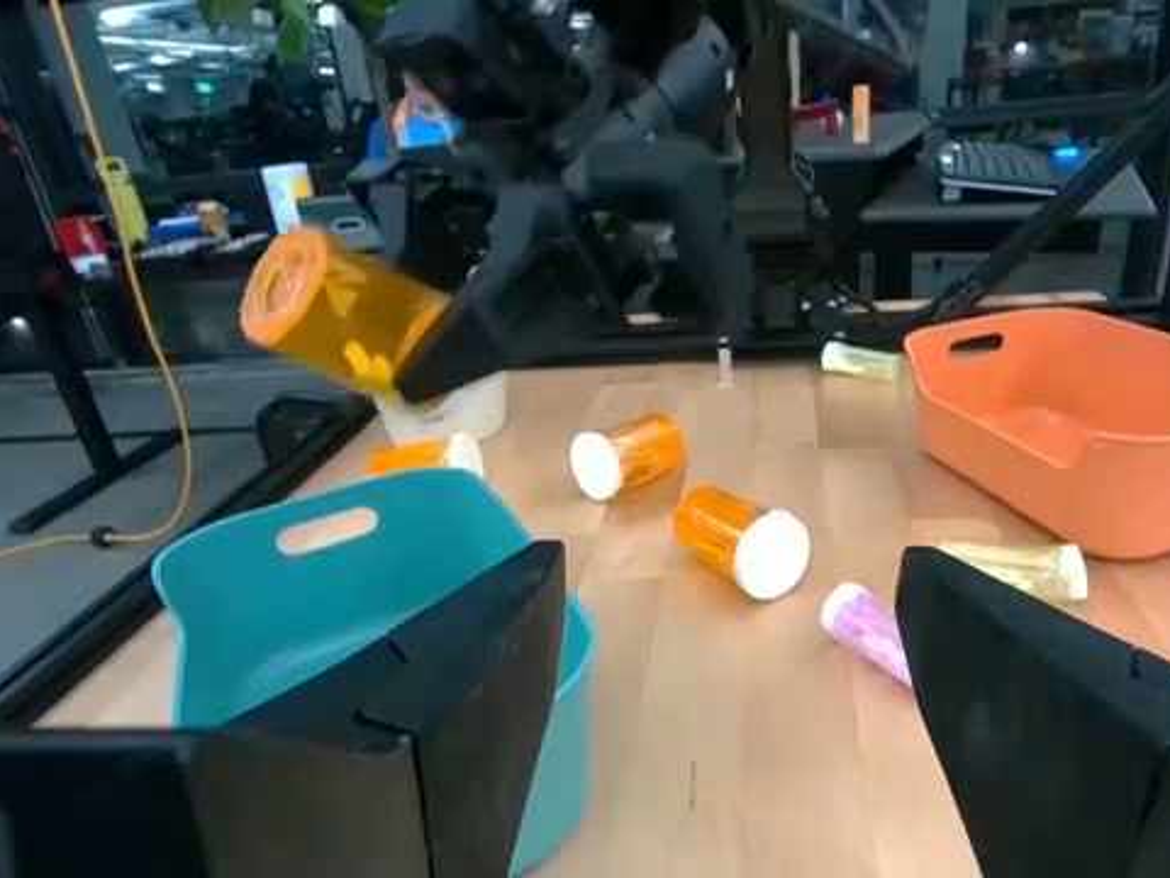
### Would the part of the teal bin at x=276, y=613 survive a crop that discards the left half of the image?
A. no B. yes
A.

### Would the white cap at x=773, y=540 sit on the right once the photo is rotated through 180 degrees?
A. yes B. no
B.

